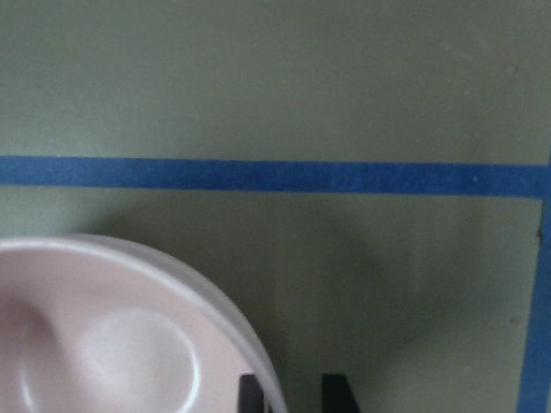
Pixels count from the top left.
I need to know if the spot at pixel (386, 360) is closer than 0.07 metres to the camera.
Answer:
No.
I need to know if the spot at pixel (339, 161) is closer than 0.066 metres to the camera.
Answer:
No.
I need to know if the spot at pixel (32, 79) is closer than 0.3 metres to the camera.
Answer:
Yes.
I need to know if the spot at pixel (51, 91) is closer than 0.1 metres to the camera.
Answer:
No.
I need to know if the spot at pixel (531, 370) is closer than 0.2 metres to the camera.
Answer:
Yes.
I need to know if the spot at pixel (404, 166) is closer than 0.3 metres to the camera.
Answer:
Yes.
